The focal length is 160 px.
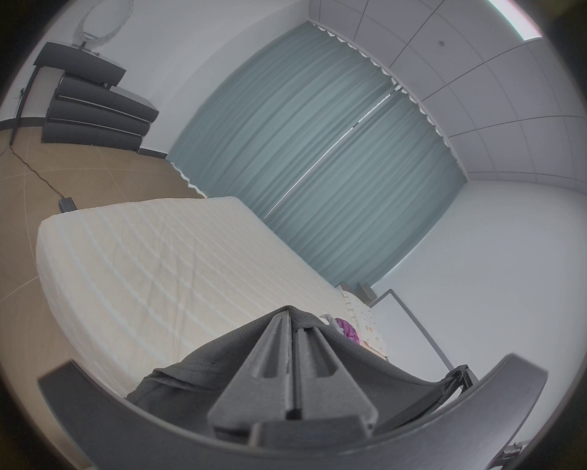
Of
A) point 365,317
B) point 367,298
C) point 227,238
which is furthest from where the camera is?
point 367,298

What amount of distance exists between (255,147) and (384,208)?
1.683 meters

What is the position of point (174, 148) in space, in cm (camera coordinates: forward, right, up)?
(167.7, -161.7, 117.8)

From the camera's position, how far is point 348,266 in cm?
197.0

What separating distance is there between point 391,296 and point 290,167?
6.189 feet

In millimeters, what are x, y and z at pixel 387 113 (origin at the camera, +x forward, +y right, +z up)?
(1452, 1141, 1463)

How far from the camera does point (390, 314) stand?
1.423 metres

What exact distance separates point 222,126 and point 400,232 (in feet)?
8.522

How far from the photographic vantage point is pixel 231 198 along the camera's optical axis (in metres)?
1.397

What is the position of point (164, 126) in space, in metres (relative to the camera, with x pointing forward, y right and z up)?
(1.359, -1.558, 1.314)

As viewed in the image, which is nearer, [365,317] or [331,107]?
[365,317]

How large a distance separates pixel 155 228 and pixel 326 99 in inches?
80.47

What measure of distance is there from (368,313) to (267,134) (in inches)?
88.74

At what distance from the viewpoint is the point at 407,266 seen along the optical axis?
1723 millimetres

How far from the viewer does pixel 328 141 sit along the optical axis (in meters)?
1.600

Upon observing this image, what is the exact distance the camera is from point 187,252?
21.28 inches

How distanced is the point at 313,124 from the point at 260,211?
1175mm

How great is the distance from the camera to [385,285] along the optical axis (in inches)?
71.88

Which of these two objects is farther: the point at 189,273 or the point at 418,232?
the point at 418,232

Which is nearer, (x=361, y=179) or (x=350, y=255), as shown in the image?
(x=361, y=179)

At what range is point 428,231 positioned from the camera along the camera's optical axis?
1768 millimetres

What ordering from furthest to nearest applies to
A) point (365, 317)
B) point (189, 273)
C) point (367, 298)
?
point (367, 298) > point (365, 317) > point (189, 273)

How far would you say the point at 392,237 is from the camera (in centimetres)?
183.9
